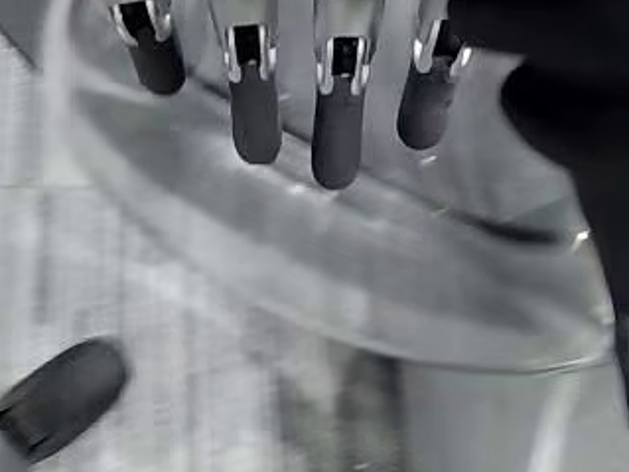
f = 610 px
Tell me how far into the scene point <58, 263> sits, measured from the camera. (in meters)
The distance between the lens and point <58, 263> is 0.568 meters.

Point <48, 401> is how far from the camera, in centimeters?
The camera is separated from point <48, 401> by 47.4 centimeters.

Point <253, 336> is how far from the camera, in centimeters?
The z-distance from the camera to point <253, 336> is 61.2 centimeters.

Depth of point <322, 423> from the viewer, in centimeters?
From where the picture was taken, point <322, 423> is about 62.1 centimeters away.

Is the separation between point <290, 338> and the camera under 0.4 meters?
no

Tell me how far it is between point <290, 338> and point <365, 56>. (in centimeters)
Going straight from point <290, 338> to point <365, 56> covers 49.0 centimeters.

